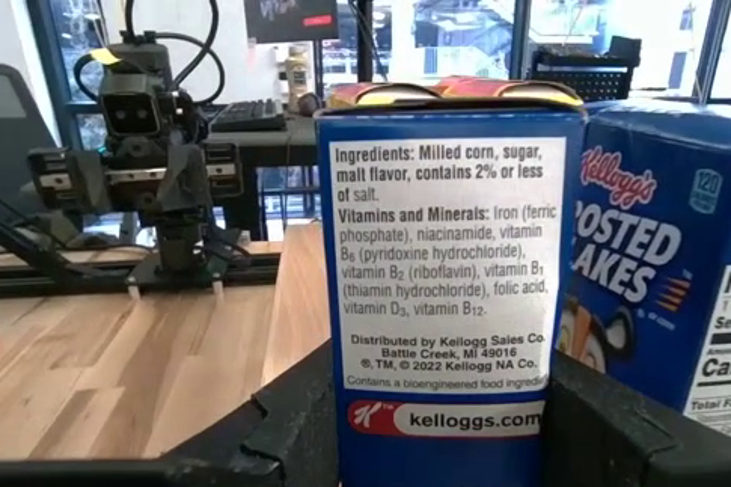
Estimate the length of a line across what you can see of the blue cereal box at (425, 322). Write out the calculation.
Real size: about 3.7 cm
Edges: (330, 322), (558, 322)
Apparent size = 558 - 330 = 228 px
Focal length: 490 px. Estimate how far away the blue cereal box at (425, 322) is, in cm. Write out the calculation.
Distance = focal length * real size / apparent size = 490 * 3.7 / 228 = 8.0 cm
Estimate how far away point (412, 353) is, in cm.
8.0
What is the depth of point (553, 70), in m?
2.08
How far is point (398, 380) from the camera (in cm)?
8.2
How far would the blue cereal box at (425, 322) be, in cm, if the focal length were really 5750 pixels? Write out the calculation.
Distance = focal length * real size / apparent size = 5750 * 3.7 / 228 = 93.3 cm
